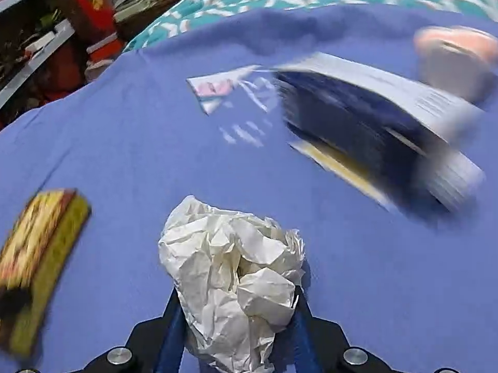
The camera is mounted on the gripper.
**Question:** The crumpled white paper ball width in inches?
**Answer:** 1.7 in

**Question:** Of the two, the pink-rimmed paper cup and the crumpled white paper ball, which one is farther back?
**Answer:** Looks like the pink-rimmed paper cup.

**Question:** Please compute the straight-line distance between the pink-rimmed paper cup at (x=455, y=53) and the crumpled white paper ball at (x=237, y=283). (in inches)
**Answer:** 9.3 in

